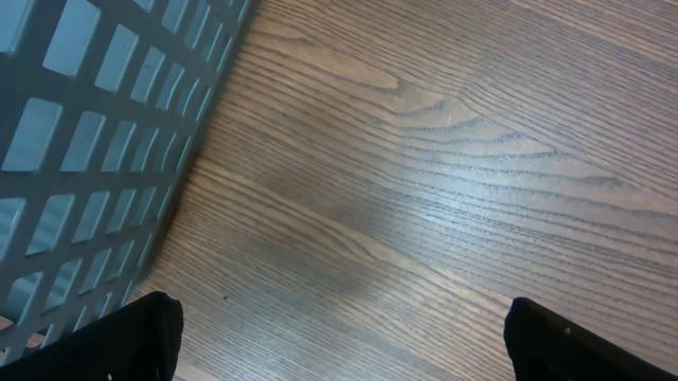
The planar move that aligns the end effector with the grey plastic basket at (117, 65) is 0.09 m left and 0.06 m up.
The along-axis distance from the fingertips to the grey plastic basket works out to 0.08 m.
